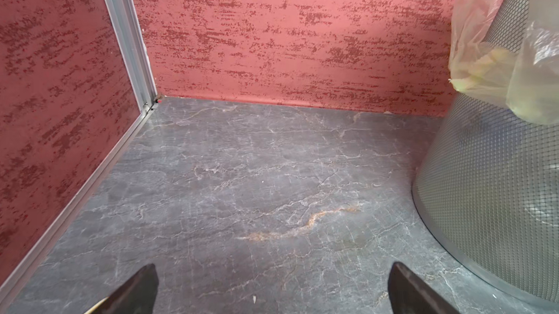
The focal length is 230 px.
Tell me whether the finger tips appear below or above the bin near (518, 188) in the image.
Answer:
below
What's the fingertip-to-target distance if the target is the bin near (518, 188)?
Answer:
26.2 cm
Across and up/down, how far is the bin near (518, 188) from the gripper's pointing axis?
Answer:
right 23.2 cm, then down 4.6 cm
